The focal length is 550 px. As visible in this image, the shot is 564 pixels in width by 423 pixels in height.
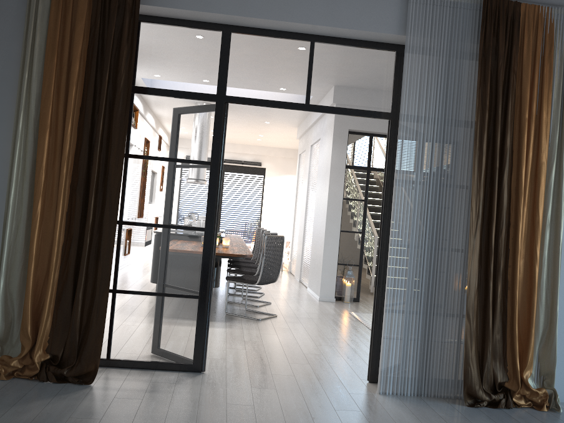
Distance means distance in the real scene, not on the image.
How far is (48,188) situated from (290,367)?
2377 mm

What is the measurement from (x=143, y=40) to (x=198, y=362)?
2506mm

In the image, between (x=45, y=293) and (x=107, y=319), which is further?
(x=107, y=319)

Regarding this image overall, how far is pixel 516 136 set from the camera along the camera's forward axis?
4.23 metres

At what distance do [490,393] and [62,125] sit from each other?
3.62m

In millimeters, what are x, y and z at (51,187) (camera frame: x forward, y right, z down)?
(3870, -1621, -169)

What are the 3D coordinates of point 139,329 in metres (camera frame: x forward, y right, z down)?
(4.22, -1.09, 0.90)

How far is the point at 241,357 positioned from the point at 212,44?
2630 millimetres

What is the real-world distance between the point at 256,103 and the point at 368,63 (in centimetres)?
96

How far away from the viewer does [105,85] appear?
12.6 ft

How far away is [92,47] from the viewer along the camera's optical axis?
390 centimetres

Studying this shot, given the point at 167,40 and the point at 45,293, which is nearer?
the point at 45,293

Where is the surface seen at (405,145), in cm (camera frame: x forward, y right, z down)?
(417, 93, -50)

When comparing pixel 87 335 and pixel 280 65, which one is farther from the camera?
pixel 280 65

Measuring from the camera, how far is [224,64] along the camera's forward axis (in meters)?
4.28

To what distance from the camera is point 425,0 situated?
418cm

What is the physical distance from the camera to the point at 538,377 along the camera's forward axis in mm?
4246

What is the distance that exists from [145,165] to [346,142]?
4.92 m

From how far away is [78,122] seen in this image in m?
3.90

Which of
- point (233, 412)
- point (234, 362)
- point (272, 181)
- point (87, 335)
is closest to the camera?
point (233, 412)

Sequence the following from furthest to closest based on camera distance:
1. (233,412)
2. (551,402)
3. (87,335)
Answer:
1. (551,402)
2. (87,335)
3. (233,412)

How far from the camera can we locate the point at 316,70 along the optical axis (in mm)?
4363

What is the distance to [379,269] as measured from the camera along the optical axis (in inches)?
173
